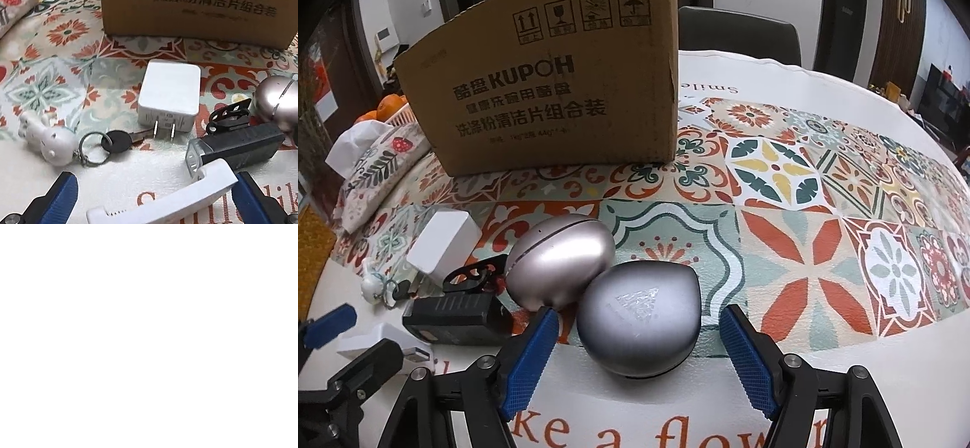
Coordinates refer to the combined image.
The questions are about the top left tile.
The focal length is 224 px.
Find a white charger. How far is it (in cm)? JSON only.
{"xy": [170, 92], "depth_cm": 16.2}
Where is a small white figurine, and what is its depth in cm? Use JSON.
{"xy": [47, 142], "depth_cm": 13.1}
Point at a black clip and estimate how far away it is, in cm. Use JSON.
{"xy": [229, 114], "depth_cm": 16.5}
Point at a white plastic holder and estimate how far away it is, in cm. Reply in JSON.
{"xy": [160, 208], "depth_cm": 9.8}
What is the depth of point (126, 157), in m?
0.155
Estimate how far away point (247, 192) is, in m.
0.091
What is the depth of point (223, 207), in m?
0.137
